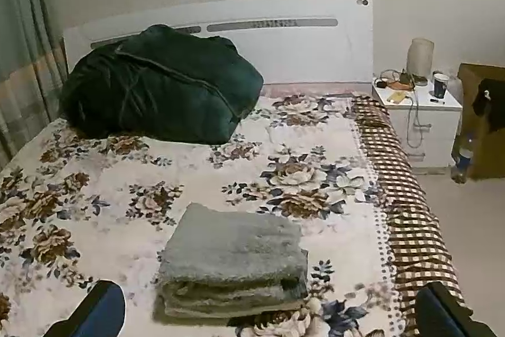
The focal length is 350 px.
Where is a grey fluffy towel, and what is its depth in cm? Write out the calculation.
Pixel: (225, 265)
Endpoints: (161, 260), (306, 263)
Apparent size = √((306 - 161)² + (263 - 260)²) = 145 px
Real size ≈ 36.9 cm
Depth = focal length · real size / apparent size = 350 · 36.9 / 145 = 89.1 cm
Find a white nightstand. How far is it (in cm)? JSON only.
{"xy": [424, 121], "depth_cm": 182.0}
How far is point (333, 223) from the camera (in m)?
1.046
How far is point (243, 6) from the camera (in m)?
1.789
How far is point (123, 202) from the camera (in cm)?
119.1
